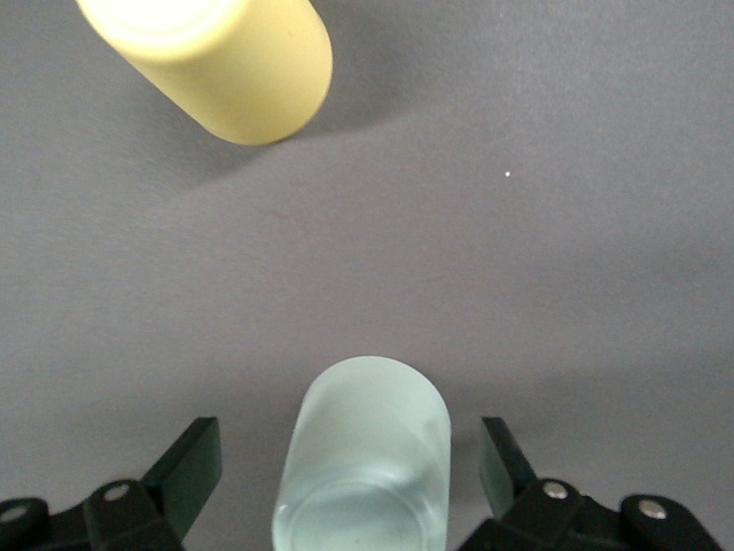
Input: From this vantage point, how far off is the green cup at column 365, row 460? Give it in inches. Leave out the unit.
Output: 5
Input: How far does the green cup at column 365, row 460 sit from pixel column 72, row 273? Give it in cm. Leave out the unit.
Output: 18
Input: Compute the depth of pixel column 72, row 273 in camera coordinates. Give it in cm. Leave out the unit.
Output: 22
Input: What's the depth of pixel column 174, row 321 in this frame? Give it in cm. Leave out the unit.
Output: 22
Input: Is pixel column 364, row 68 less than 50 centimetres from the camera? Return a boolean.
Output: true
